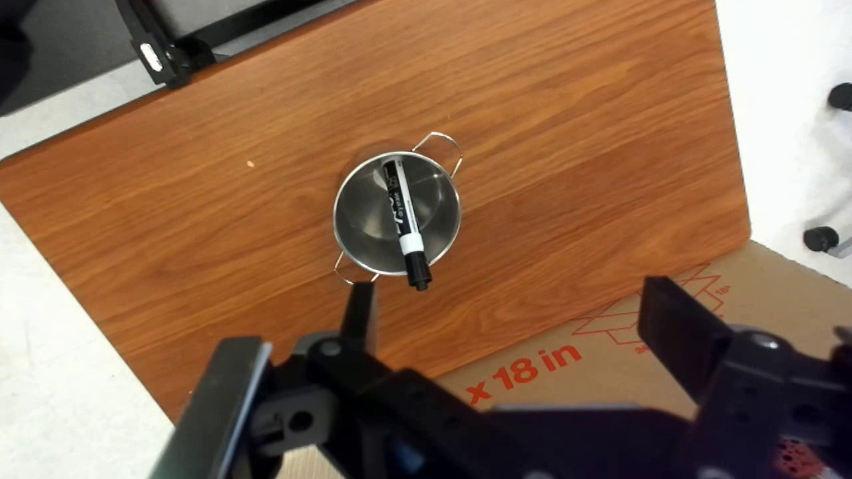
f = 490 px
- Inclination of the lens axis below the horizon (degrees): 68
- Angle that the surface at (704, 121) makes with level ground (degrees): 0
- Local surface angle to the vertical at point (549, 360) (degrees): 2
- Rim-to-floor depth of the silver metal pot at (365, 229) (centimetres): 6.2
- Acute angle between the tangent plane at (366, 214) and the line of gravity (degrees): 82
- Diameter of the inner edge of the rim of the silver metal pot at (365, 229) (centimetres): 9.2
